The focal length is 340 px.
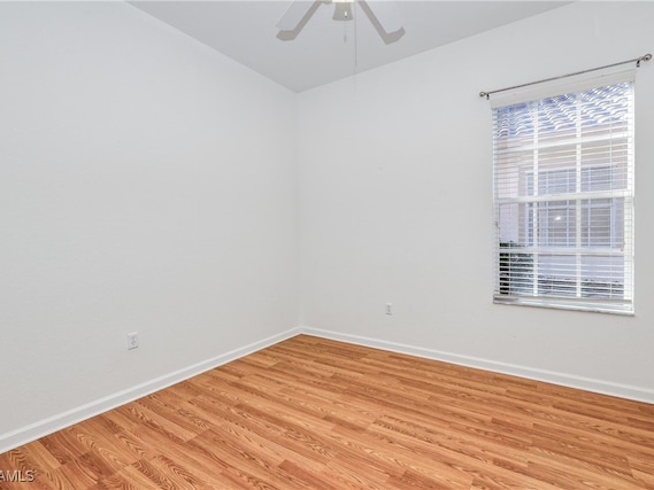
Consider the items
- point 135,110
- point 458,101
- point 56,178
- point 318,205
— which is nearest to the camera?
point 56,178

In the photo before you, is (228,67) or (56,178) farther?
(228,67)

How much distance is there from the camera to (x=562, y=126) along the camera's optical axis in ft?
8.43

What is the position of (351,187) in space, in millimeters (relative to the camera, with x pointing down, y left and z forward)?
(-600, -251, 3580)

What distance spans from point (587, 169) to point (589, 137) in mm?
226

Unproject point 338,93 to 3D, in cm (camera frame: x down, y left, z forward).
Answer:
(-160, -12, 361)

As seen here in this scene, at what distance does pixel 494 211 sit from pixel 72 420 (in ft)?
10.9

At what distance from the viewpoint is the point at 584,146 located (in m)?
2.49

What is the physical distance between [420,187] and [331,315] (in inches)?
65.1

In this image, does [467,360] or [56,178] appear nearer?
[56,178]

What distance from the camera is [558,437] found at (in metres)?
1.93

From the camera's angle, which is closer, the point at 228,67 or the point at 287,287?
the point at 228,67

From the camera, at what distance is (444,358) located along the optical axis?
121 inches

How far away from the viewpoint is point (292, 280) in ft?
12.8

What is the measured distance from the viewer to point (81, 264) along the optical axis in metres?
2.16

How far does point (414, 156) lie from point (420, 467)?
8.02ft

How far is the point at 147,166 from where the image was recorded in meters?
2.50

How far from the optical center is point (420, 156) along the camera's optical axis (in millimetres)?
3140

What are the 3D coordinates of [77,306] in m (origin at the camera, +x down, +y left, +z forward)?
(0.39, 1.58, 2.15)

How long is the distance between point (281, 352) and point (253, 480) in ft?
5.75

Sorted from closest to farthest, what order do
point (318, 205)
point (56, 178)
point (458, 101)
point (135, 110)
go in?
point (56, 178) < point (135, 110) < point (458, 101) < point (318, 205)

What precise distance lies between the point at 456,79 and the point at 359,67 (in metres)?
0.94

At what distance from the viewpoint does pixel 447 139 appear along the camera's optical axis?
9.86 ft
